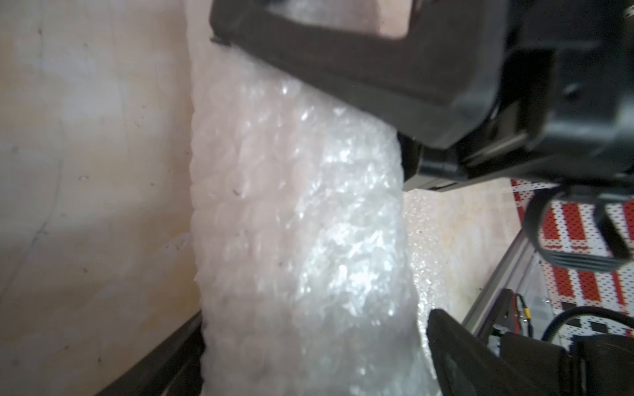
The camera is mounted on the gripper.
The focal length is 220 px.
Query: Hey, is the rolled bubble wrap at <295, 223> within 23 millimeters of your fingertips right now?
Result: no
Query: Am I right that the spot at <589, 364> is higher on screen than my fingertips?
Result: no
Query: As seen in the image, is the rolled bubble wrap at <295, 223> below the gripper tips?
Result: no
